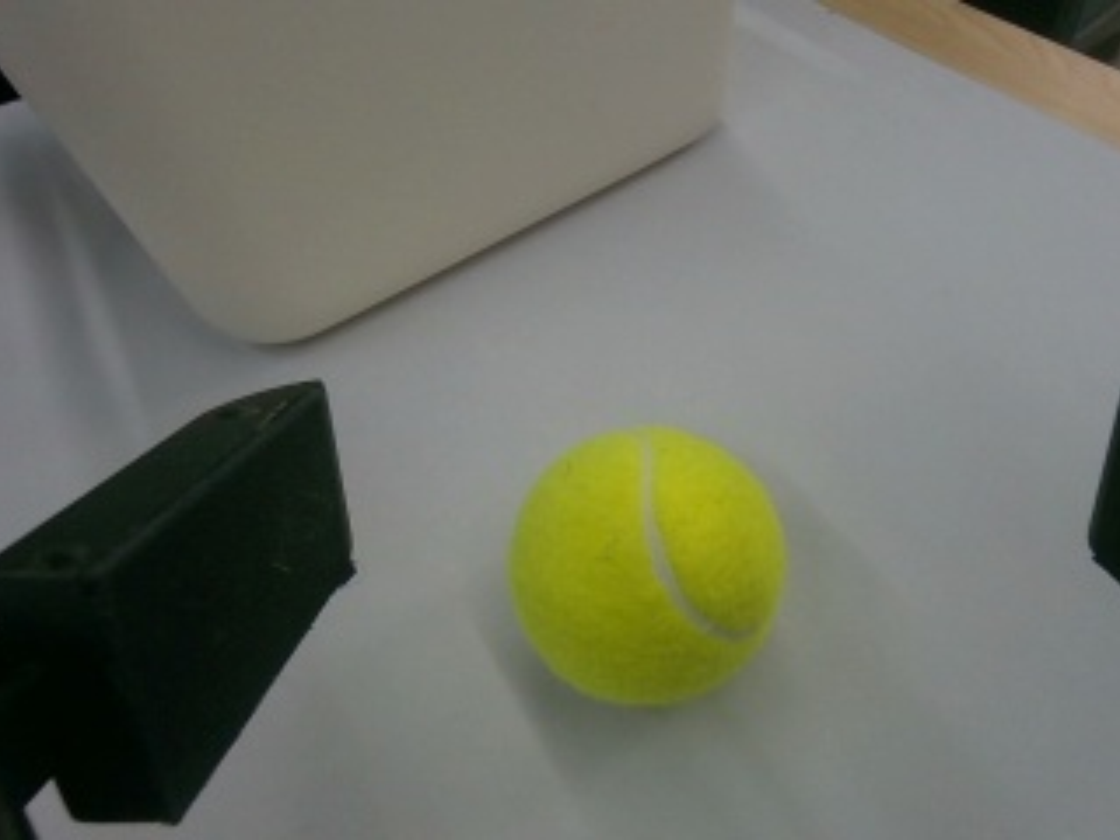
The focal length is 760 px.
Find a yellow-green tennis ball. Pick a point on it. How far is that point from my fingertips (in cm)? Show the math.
Where the fingertips would meet: pixel (723, 478), depth ≈ 11.2 cm
Yellow-green tennis ball: pixel (645, 547), depth ≈ 15.7 cm
Forward = object depth − fingertip depth = 15.7 − 11.2 = 4.5 cm
Right of the fingertips ≈ -1.2 cm
Down from the fingertips ≈ 1.8 cm
Distance = √(forward² + right² + down²) = √(4.5² + (-1.2)² + 1.8²) = 5.0 cm
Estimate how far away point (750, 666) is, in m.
0.20
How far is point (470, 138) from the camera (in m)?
0.26
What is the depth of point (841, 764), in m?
0.19
